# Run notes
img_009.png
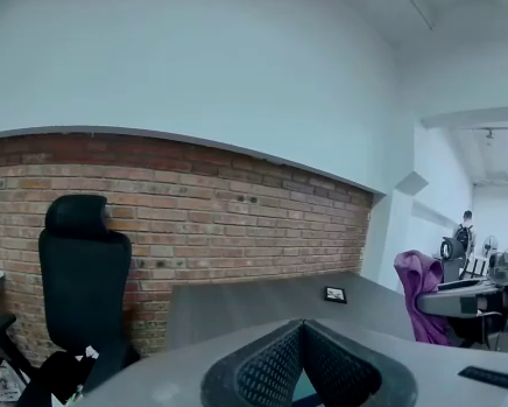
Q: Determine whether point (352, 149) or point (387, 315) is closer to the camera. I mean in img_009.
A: Looks like point (387, 315).
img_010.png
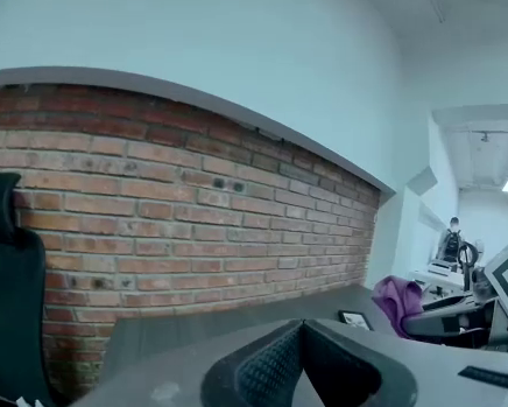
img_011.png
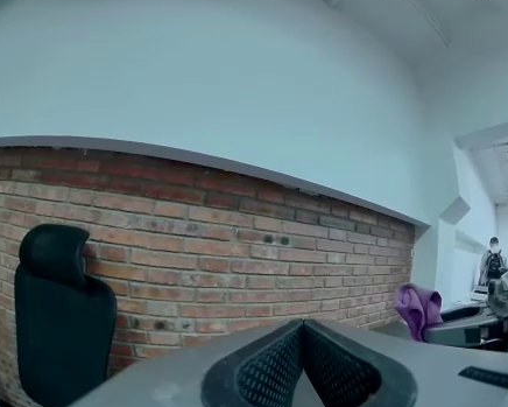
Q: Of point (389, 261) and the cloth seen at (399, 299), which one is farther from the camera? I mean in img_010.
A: The farther one is point (389, 261).
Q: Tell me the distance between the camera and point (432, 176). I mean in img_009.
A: About 153.6 centimeters from the camera.
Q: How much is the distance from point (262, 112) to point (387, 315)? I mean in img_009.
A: Close to 111.9 centimeters.
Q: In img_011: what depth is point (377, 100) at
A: Its depth is about 85.7 centimeters.
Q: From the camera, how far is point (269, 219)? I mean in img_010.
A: Depth: 72.1 centimeters.
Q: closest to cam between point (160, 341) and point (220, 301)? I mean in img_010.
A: It's point (160, 341).
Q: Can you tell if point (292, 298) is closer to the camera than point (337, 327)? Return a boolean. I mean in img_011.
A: False
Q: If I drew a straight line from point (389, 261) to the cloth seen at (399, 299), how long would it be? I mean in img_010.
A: About 109.3 centimeters apart.
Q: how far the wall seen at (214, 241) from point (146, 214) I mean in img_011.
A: I get 25.5 centimeters.
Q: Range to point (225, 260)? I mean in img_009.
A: Estimated at 92.3 centimeters.
